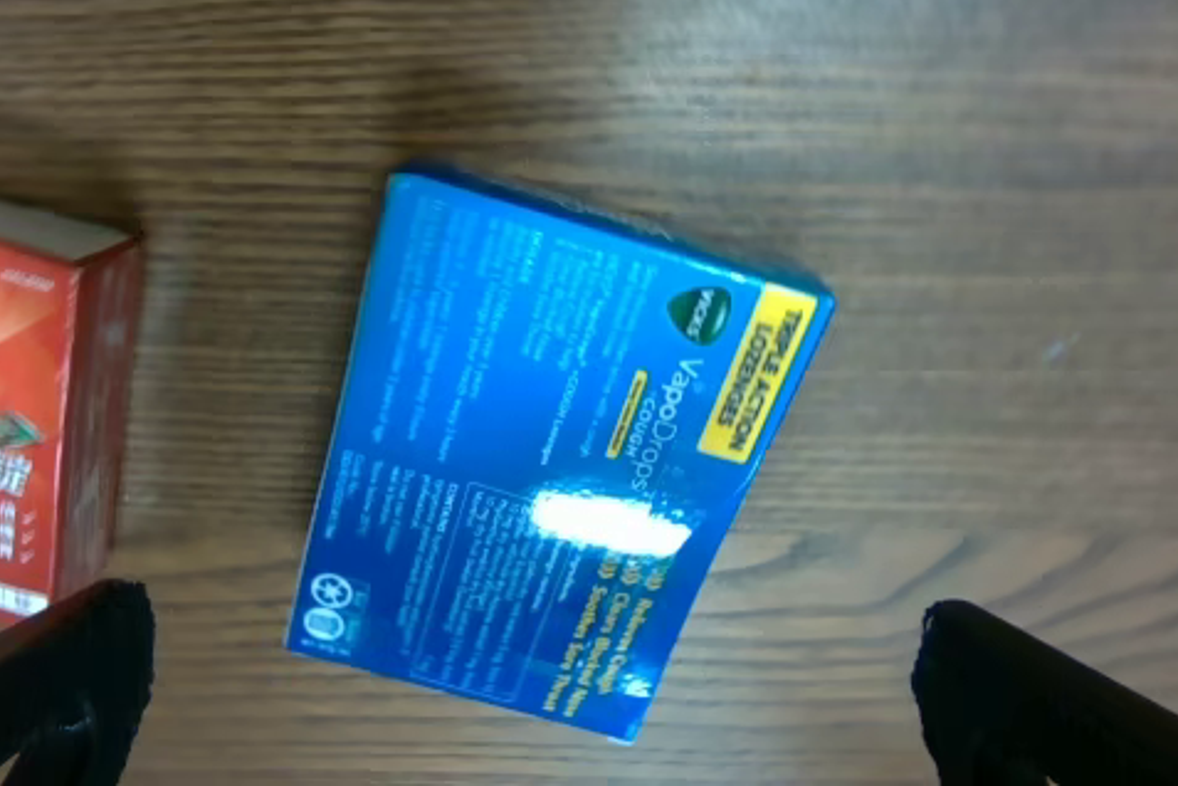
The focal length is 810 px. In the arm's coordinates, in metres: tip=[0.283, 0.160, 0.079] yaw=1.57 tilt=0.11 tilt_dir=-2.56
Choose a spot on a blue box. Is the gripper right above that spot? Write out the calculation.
Blue box: pixel (581, 362)
Spot straight below the gripper: (546, 412)
Gap right in the image ~ 0.006 m
Gap up in the image ~ 0.011 m
Image right, in the arm's axes = (cos(yaw), sin(yaw)) = (cos(1.57), sin(1.57)) = (0.001, 1.000)
Image up, in the arm's axes = (-sin(yaw), cos(yaw)) = (-1.000, 0.001)
Move = gap right * image right + gap up * image up = 0.006 * (0.001, 1.000) + 0.011 * (-1.000, 0.001) = (-0.011, 0.006) m
Goal = tip + move = (0.283, 0.160) + (-0.011, 0.006) = (0.272, 0.166) m
Distance to move = sqrt((-0.011)**2 + 0.006**2) = 0.013 m
Lined up (within 0.02 m)? 0.013 < 0.02, so yes
